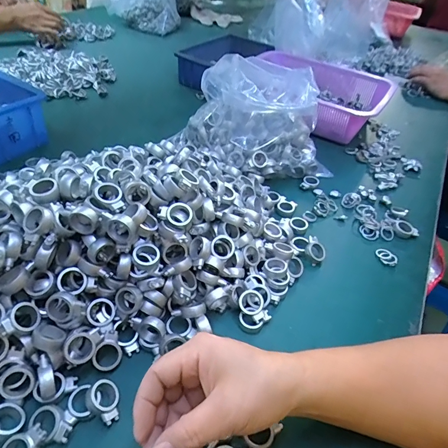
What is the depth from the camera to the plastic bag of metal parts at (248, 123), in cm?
55.2
